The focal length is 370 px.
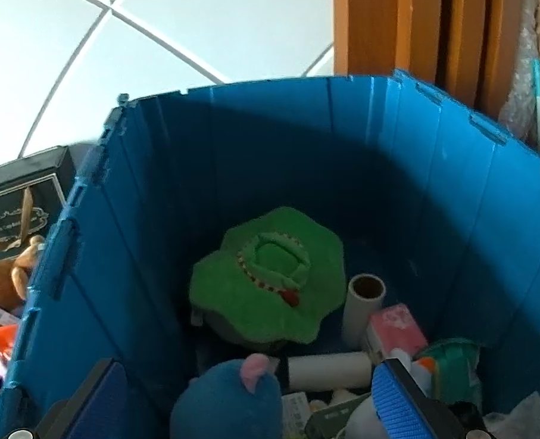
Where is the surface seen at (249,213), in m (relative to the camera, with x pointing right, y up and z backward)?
(-0.031, 0.009, -0.571)

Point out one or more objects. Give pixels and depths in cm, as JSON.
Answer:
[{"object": "big blue plastic box", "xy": [377, 165], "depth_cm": 56.3}, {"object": "green plush leaf hat", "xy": [270, 279], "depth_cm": 43.7}]

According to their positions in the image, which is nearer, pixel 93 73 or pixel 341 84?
pixel 341 84

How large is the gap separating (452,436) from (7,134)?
2.773ft

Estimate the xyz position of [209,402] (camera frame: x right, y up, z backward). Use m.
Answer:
(-0.043, -0.130, -0.237)

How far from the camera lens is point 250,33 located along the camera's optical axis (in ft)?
2.278

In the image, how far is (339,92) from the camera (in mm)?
508

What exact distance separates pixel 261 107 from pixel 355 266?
0.936 feet

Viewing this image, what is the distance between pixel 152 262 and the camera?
0.365 metres

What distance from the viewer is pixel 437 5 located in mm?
608

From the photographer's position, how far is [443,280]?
424 millimetres

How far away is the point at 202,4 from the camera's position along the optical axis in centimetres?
63.0

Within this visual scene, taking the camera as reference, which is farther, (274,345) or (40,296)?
(274,345)

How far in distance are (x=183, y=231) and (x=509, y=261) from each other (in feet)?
1.438

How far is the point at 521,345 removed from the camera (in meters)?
0.285

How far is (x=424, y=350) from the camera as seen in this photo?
33.7 cm

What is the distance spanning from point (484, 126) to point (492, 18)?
24.09 inches
